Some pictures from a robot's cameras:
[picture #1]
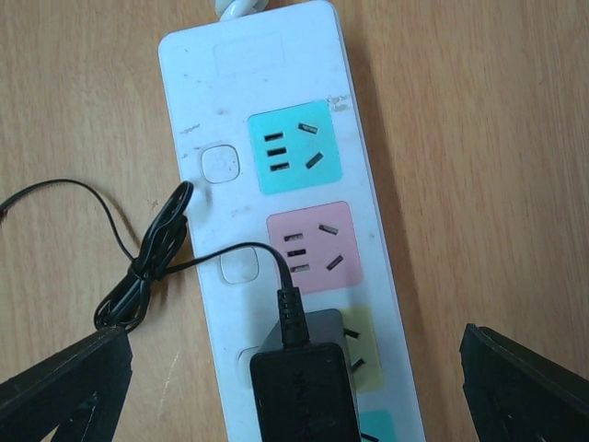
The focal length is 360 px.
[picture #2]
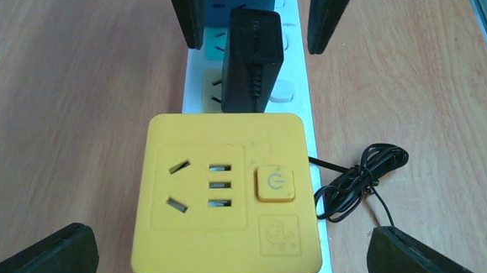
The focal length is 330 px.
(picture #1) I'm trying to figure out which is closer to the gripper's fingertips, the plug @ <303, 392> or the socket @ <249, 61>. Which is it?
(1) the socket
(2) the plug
(2)
